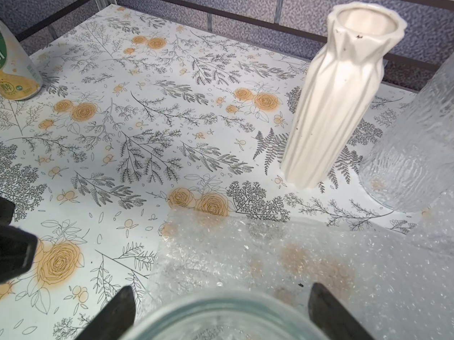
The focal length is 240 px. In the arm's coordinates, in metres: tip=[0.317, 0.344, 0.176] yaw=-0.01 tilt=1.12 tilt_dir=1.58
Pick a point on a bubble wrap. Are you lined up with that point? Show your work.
Bubble wrap: at (452, 292)
Going straight down, the gripper lands at: (225, 334)
Gap right in the picture: about 0.224 m
Gap up in the picture: about 0.034 m
Picture right, in the arm's axes = (cos(yaw), sin(yaw)) = (cos(-0.01), sin(-0.01)) = (1.000, -0.010)
Picture up, in the arm's axes = (-sin(yaw), cos(yaw)) = (0.010, 1.000)
Move = gap right * picture right + gap up * picture up = 0.224 * (1.000, -0.010) + 0.034 * (0.010, 1.000) = (0.224, 0.032) m
Target = tip + move = (0.317, 0.344) + (0.224, 0.032) = (0.541, 0.376) m
Length of the move = sqrt(0.224^2 + 0.032^2) = 0.226 m
Lined up (within 0.02 m)? 0.226 >= 0.02, so no
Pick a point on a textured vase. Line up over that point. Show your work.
Textured vase: at (344, 77)
Going straight down, the gripper lands at: (225, 334)
Gap right in the picture: about 0.096 m
Gap up in the picture: about 0.148 m
Picture right, in the arm's axes = (cos(yaw), sin(yaw)) = (cos(-0.01), sin(-0.01)) = (1.000, -0.010)
Picture up, in the arm's axes = (-sin(yaw), cos(yaw)) = (0.010, 1.000)
Move = gap right * picture right + gap up * picture up = 0.096 * (1.000, -0.010) + 0.148 * (0.010, 1.000) = (0.097, 0.147) m
Target = tip + move = (0.317, 0.344) + (0.097, 0.147) = (0.414, 0.491) m
Length of the move = sqrt(0.097^2 + 0.147^2) = 0.176 m
Lined up before the move (within 0.02 m)? 0.176 >= 0.02, so no
